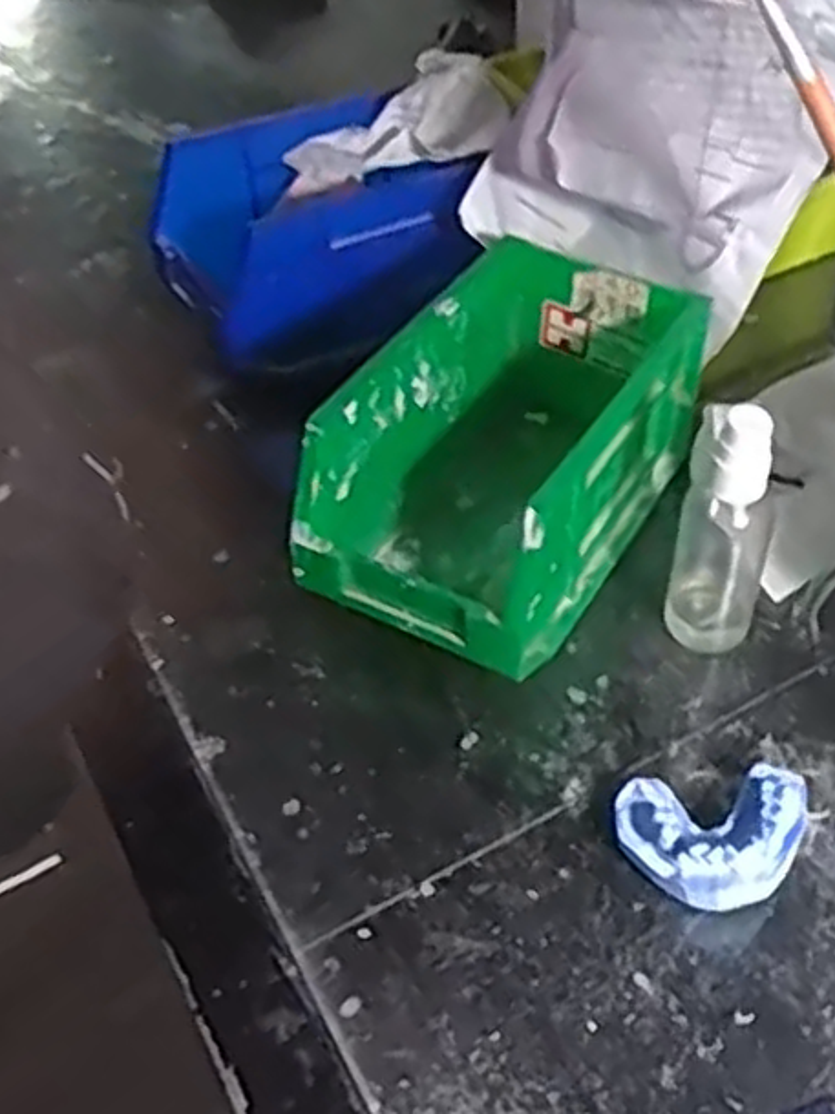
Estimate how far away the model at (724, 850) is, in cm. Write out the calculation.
Edge pixels: (613, 827), (807, 827)
Actual span ≈ 6.5 cm
Span in pixels = 807 - 613 = 194 px
Focal length ≈ 1110 px
Depth = focal length × actual span / span in pixels = 1110 × 6.5 / 194 = 37.2 cm
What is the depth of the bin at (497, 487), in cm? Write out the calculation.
Edge pixels: (573, 262), (410, 636)
Actual span ≈ 17.1 cm
Span in pixels = √((573 - 410)² + (636 - 262)²) = 408 px
Depth = focal length × actual span / span in pixels = 1110 × 17.1 / 408 = 46.5 cm
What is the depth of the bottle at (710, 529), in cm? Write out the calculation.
Edge pixels: (747, 402), (702, 653)
Actual span ≈ 9.7 cm
Span in pixels = √((747 - 702)² + (653 - 402)²) = 255 px
Depth = focal length × actual span / span in pixels = 1110 × 9.7 / 255 = 42.2 cm
